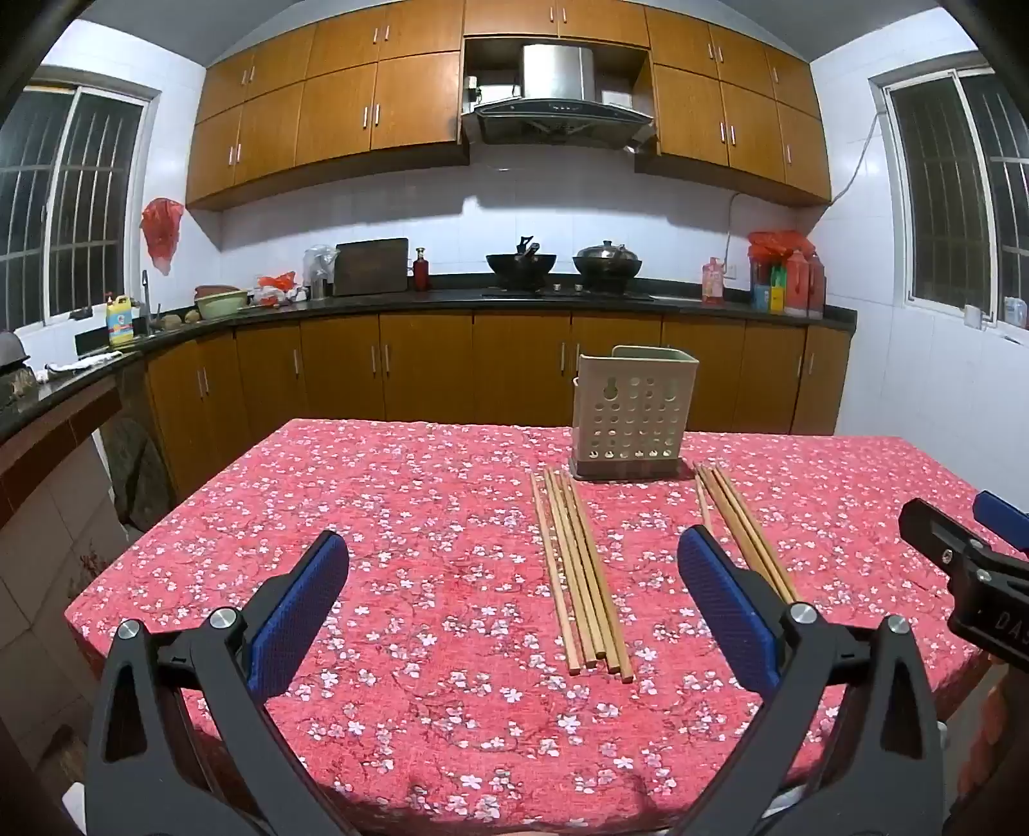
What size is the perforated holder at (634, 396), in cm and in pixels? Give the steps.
Actual span ≈ 15.9 cm
Edge pixels: (630, 479), (638, 346)
Span in the image = √((638 − 630)² + (479 − 346)²) = 133 px
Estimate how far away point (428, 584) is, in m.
0.287
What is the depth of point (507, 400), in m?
1.620
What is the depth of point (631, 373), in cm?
40.4
